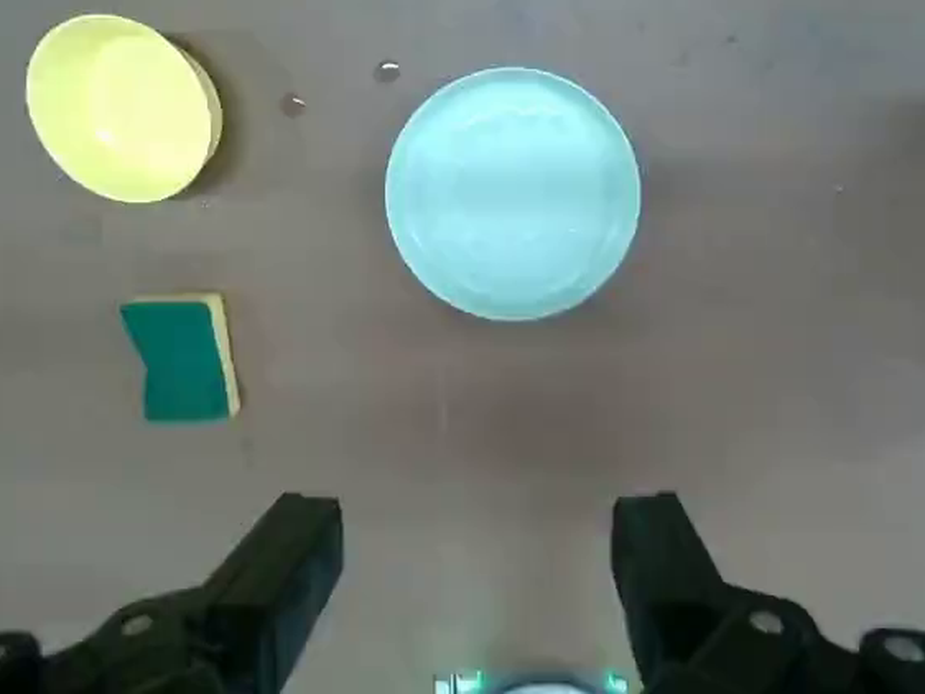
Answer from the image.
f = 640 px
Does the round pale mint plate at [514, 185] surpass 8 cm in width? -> Yes.
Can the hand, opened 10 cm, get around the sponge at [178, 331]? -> Yes.
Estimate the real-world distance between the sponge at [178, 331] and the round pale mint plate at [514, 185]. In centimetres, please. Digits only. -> 28.1
